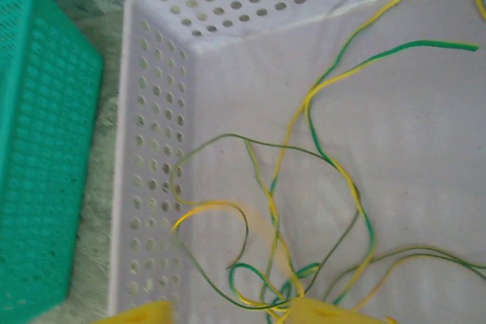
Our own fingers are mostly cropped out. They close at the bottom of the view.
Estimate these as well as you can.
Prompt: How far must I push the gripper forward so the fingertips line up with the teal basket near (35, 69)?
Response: 21 cm

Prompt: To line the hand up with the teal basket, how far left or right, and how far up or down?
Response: left 16 cm, then up 6 cm

